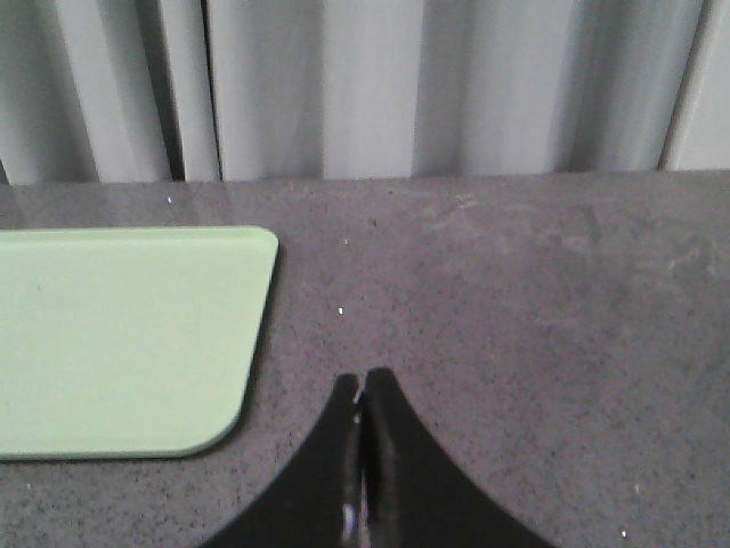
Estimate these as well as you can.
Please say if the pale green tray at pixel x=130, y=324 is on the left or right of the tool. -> Easy: left.
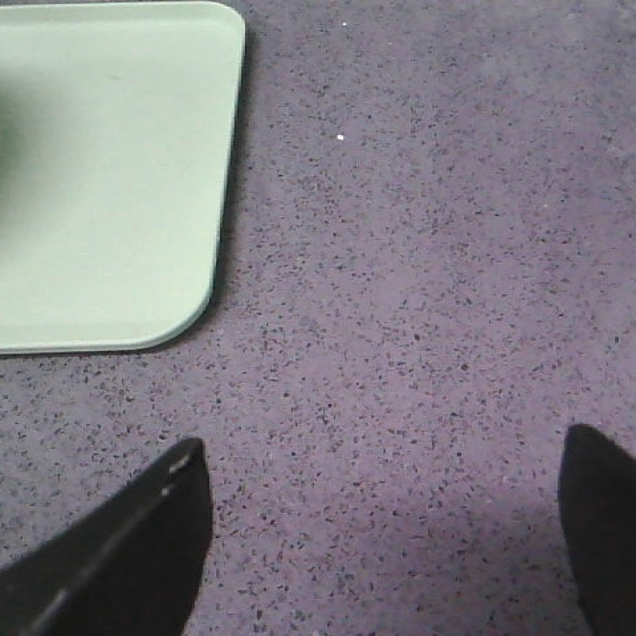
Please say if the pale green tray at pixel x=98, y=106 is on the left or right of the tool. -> Easy: left.
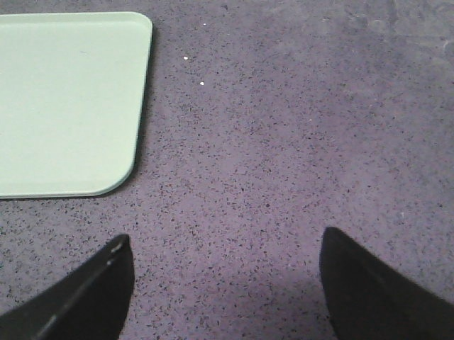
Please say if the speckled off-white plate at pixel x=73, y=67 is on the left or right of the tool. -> Easy: left.
